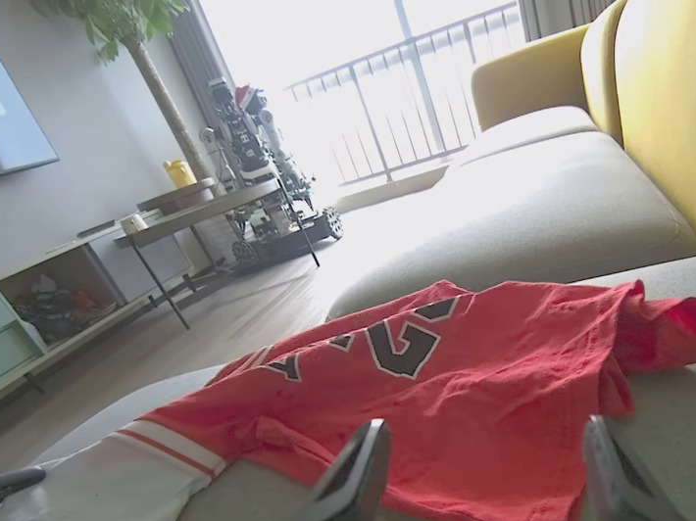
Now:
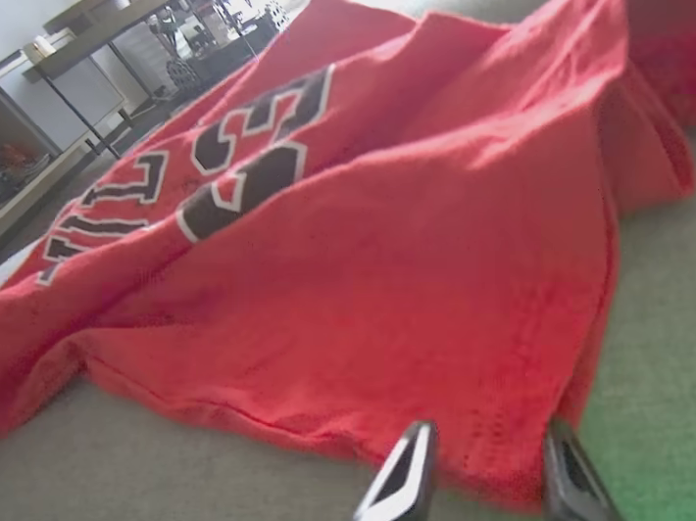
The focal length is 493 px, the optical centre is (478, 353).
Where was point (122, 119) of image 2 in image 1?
[183, 281]
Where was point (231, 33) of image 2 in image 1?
[292, 226]
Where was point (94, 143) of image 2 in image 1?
[154, 297]
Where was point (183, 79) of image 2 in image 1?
[245, 256]
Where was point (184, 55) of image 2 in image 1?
[248, 238]
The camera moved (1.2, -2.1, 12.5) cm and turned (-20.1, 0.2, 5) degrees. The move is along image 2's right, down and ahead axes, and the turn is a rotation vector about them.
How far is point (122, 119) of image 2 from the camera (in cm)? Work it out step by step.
Match in image 1: (183, 281)
Lens distortion: too large to triangulate
Depth by eye ≈ 240.1 cm
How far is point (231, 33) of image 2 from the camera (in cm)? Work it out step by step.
Match in image 1: (292, 226)
Lens distortion: too large to triangulate
Depth by eye ≈ 243.4 cm
